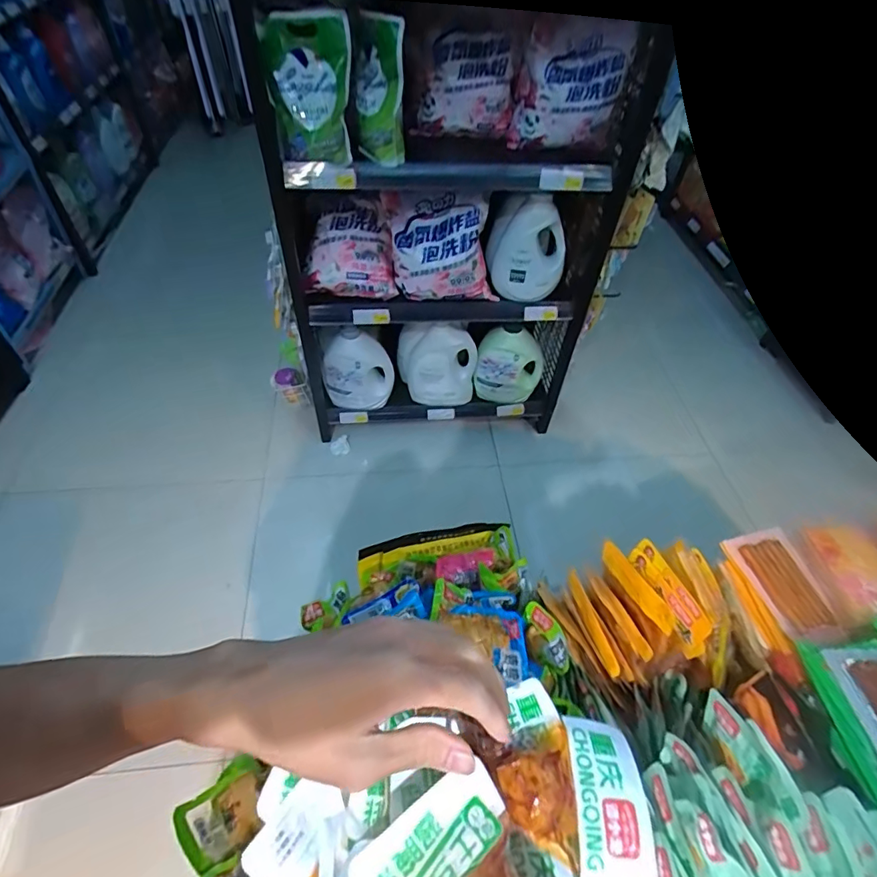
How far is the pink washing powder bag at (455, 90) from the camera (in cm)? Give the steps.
Edges: (460, 29), (460, 137)
Actual size ≈ 25.2 cm
Size in the image = 137 − 29 = 108 px
Focal length ≈ 500 px
Depth = focal length × actual size / size in the image = 500 × 25.2 / 108 = 116.7 cm
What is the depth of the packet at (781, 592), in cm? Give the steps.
Edges: (746, 534), (828, 640)
Actual size ≈ 13.0 cm
Size in the image = √((828 − 746)² + (640 − 534)²) = 134 px
Depth = focal length × actual size / size in the image = 500 × 13.0 / 134 = 48.5 cm
